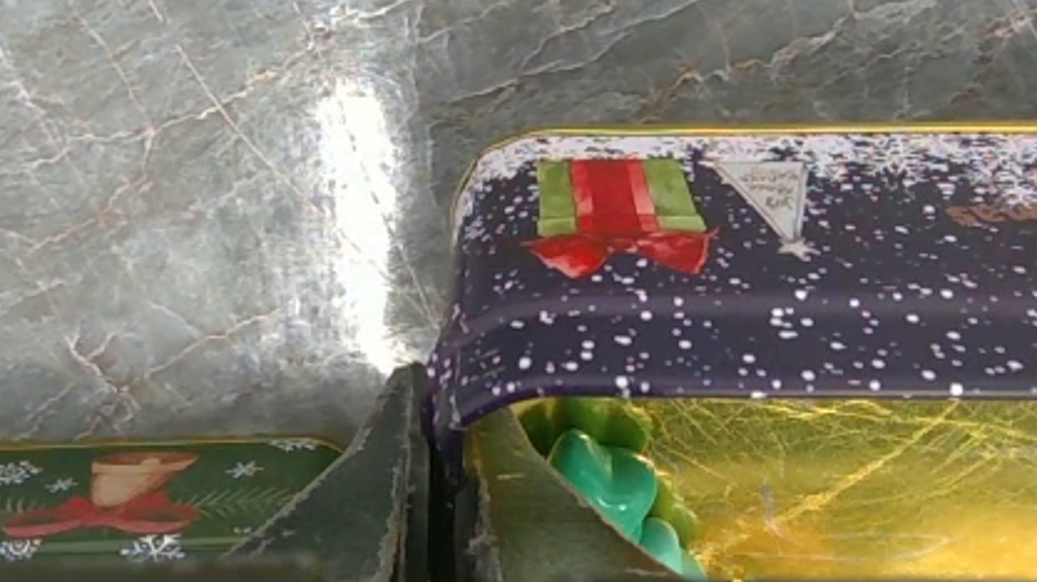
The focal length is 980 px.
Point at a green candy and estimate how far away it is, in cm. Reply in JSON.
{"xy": [608, 476], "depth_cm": 17.2}
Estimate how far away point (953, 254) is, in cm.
11.1
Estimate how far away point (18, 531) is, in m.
0.18
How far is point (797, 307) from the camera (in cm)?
10.5
